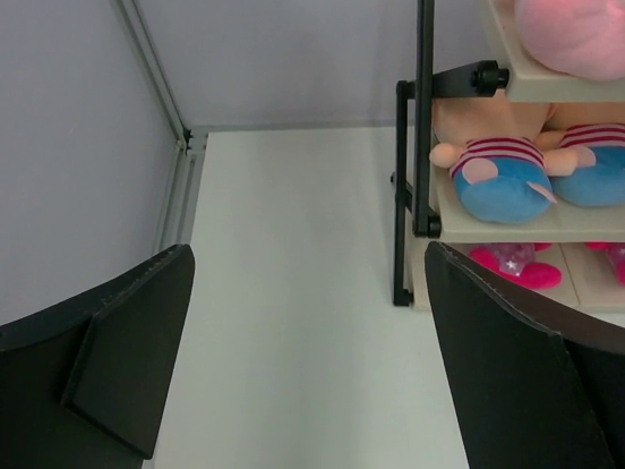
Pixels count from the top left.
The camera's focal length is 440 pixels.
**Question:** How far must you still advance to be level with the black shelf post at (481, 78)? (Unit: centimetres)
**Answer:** 17.7

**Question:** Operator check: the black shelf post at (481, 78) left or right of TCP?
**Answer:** right

